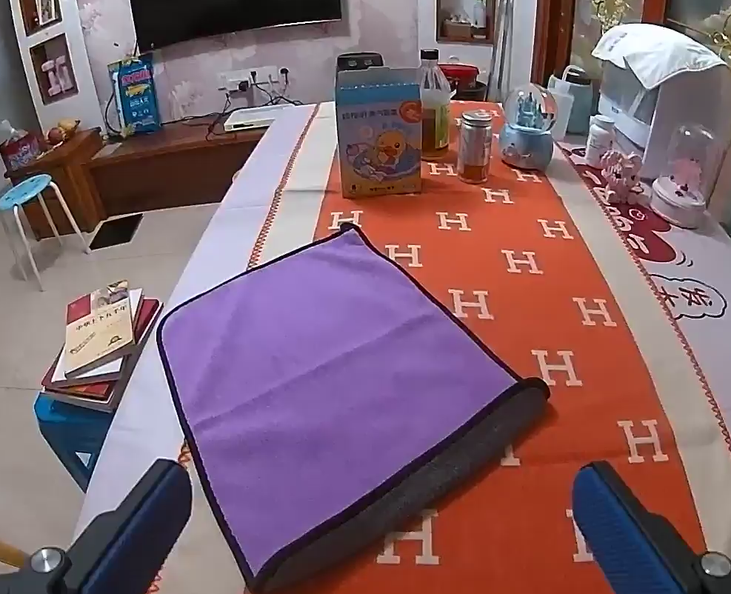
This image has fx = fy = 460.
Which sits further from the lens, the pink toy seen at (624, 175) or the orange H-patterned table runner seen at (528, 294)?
the pink toy

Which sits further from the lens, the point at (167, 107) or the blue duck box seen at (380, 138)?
the point at (167, 107)

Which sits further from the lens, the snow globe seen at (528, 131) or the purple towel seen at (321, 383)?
the snow globe

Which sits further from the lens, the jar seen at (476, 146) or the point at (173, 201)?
the point at (173, 201)

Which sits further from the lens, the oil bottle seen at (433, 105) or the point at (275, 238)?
the oil bottle seen at (433, 105)

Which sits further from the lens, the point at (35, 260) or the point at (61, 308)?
the point at (35, 260)

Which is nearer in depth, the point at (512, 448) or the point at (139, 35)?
the point at (512, 448)

